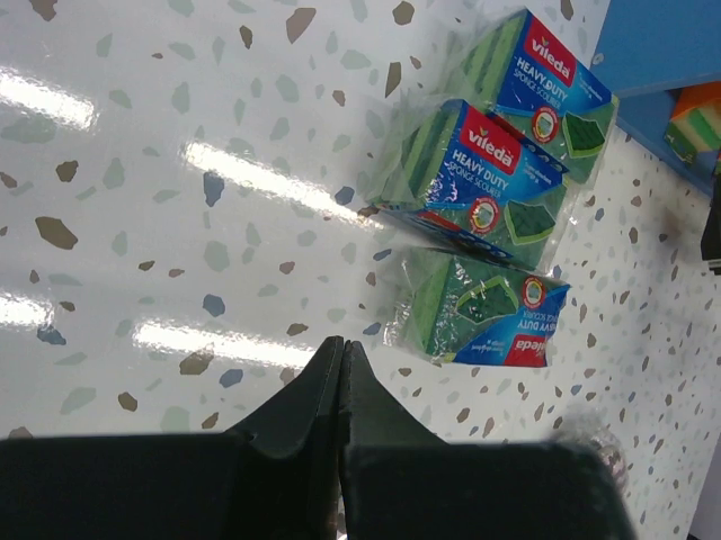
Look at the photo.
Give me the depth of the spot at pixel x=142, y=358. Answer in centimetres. approx. 26.0 cm
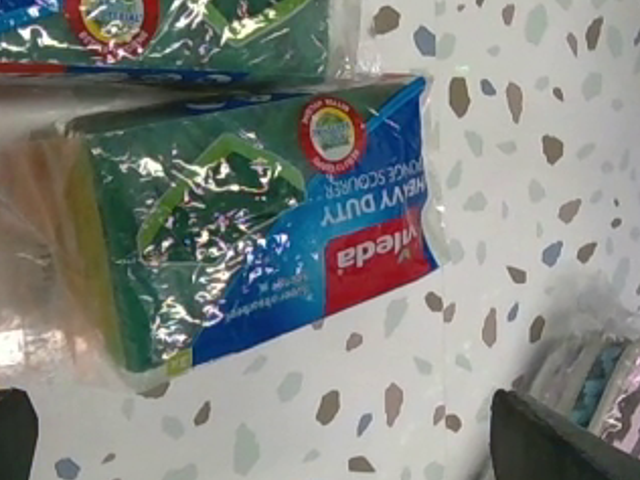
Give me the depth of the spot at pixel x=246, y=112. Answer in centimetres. approx. 22.8 cm
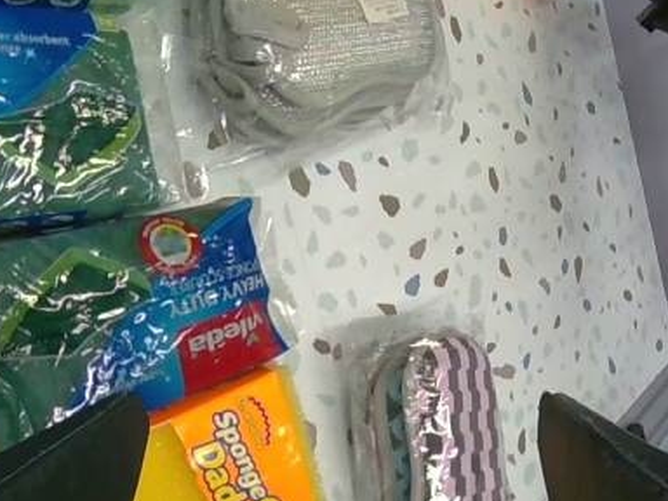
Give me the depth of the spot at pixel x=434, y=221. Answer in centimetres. approx. 48.0 cm
